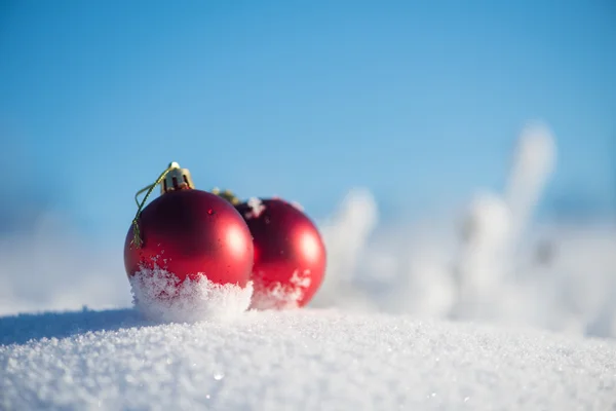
Q: What would a ruler say the clump of snow near (186, 297) is, lengthwise? In centimeters, please. Answer in JSON.
A: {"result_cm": 5.6}
Q: would the red christmas ball near (192, 238) be more than 10 centimetres across
Answer in JSON.
A: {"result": false}
Q: Estimate, in the real 3D scene, the distance from the red christmas ball near (192, 238) to the clump of snow near (186, 297). In centimeters, please. Answer in JSON.
A: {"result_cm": 2.7}
